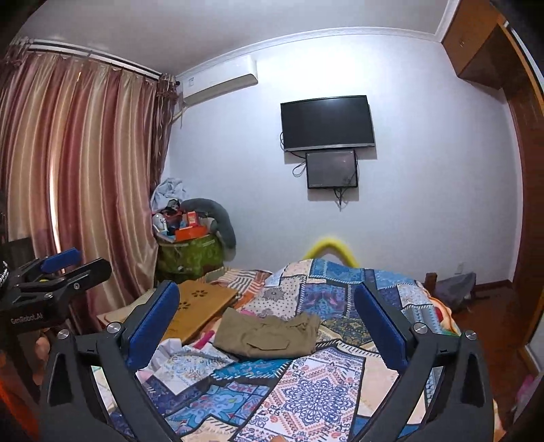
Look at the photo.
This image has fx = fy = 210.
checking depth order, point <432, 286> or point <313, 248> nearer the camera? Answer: Point <432, 286>
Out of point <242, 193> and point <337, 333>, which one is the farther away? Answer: Point <242, 193>
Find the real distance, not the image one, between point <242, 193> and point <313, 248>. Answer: 0.78 metres
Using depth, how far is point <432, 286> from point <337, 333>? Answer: 0.80 metres
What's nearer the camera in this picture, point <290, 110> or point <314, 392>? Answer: Point <314, 392>
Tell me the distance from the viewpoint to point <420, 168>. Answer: 1.28 metres
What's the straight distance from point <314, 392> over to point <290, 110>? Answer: 1.76 metres
